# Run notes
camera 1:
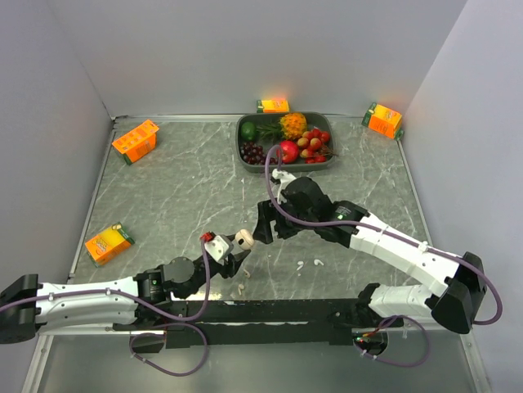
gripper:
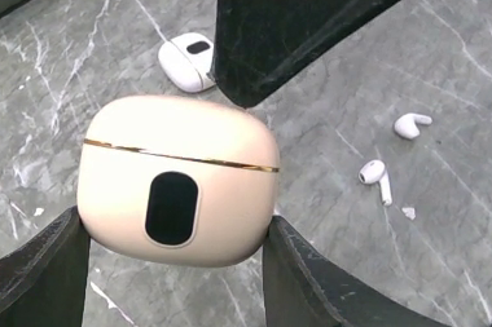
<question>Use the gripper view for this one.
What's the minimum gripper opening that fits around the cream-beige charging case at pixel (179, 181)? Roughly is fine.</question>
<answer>About 5 centimeters, judging by the image.</answer>
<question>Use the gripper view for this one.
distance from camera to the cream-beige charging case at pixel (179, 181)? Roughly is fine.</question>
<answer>13 centimeters from the camera.</answer>
